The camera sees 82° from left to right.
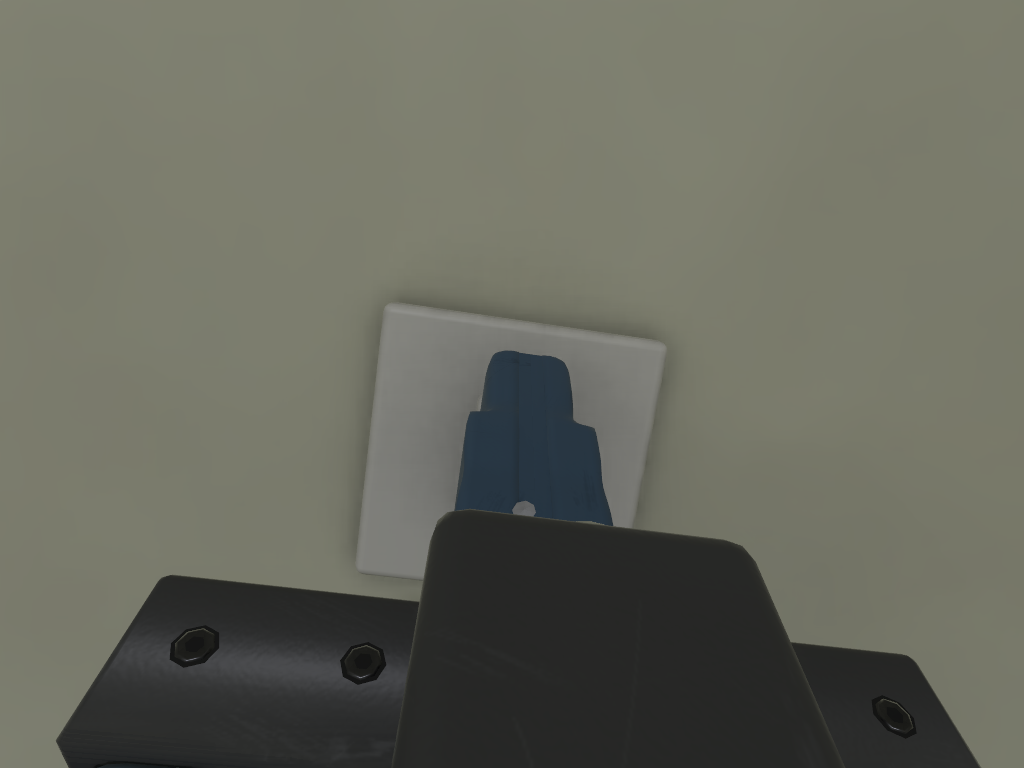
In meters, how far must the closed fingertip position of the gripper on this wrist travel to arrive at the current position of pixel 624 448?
0.042

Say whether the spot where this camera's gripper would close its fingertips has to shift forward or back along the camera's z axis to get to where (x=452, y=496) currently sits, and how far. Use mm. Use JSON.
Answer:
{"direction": "forward", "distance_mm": 22}

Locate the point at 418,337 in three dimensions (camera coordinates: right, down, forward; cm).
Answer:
(-2.7, -1.4, 17.2)

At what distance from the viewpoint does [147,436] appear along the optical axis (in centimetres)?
18.2

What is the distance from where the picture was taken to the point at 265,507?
18.8 cm

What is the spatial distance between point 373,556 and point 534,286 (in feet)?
0.319

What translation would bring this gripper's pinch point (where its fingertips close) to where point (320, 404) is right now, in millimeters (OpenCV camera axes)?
(-62, 3, 24)

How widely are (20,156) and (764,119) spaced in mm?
214

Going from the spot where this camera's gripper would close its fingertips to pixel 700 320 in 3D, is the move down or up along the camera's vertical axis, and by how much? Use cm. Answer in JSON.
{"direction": "up", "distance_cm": 2.4}

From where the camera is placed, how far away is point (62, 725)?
0.197 m

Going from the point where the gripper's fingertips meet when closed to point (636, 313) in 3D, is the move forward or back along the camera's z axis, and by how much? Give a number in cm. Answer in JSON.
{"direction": "forward", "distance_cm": 2.4}

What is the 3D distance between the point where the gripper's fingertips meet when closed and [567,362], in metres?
0.024

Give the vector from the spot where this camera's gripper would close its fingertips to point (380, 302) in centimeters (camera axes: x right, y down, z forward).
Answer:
(-4.2, -2.8, 2.0)

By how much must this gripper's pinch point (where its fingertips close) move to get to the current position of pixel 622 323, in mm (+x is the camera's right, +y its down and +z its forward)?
(32, -22, 25)

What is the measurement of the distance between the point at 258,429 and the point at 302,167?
80mm

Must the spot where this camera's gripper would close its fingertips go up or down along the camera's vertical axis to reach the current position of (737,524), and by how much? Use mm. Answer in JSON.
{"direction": "down", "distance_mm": 43}

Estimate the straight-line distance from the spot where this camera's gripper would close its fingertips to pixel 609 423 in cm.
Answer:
3.5

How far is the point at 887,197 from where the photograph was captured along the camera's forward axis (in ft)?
0.591

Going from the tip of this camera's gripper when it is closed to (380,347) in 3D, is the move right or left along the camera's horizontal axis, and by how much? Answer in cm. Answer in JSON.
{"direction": "left", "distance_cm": 4.1}

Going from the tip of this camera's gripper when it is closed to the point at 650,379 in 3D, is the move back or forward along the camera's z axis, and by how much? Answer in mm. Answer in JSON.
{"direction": "forward", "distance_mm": 19}
